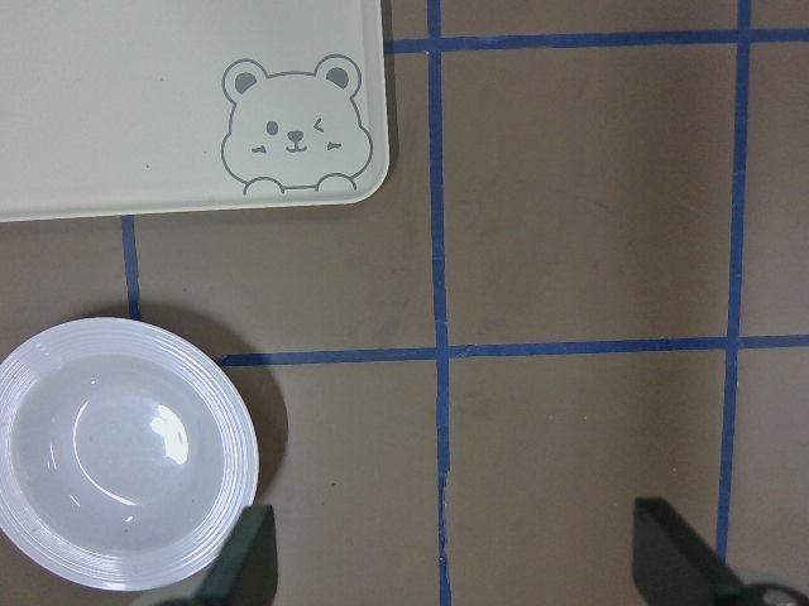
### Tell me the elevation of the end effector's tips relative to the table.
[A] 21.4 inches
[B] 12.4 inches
[B] 12.4 inches

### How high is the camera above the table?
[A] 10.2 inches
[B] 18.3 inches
[B] 18.3 inches

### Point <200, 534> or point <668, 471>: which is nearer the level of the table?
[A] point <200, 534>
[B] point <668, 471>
[B] point <668, 471>

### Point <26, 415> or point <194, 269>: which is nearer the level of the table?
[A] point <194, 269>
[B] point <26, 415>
[A] point <194, 269>

